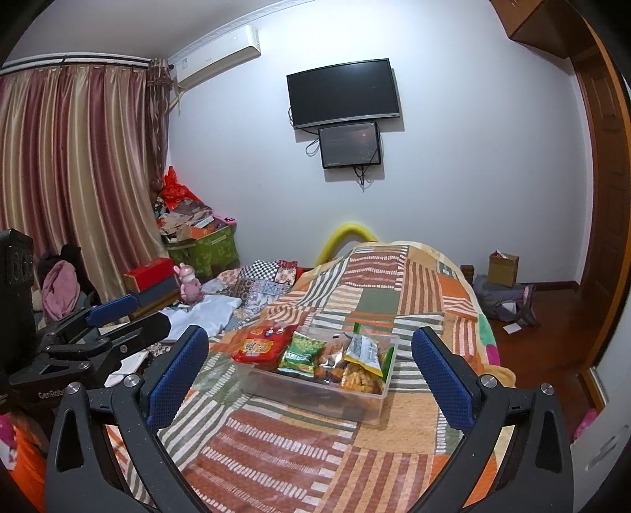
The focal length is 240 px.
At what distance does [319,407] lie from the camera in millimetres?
330

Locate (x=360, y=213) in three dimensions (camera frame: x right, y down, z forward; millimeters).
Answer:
(359, -338, 1645)

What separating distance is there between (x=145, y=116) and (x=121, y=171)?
0.62m

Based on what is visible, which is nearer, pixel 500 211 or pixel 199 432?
pixel 199 432

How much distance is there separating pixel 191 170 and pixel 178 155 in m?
0.24

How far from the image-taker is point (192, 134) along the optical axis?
5.968 feet

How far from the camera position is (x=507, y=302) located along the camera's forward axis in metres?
1.11

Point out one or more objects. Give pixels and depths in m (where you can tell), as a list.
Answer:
- clear plastic bin [316,395]
- green packet [301,356]: 0.363 m
- red packet [264,344]: 0.390 m
- patchwork bed cover [275,445]: 0.274 m
- silver-yellow bag [364,349]: 0.341 m

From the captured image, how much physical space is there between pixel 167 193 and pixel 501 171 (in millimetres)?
2676

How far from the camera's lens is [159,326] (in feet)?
0.44

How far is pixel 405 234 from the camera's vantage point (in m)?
1.59

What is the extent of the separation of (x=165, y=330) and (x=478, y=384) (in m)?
0.17

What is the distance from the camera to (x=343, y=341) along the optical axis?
15.31 inches

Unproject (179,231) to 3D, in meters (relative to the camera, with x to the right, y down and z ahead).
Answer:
(-0.957, -0.224, 1.623)

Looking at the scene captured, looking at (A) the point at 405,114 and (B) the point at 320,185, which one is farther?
(B) the point at 320,185

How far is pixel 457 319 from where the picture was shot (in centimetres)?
50.2

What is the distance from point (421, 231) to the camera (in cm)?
154.6

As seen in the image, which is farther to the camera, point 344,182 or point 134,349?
point 344,182
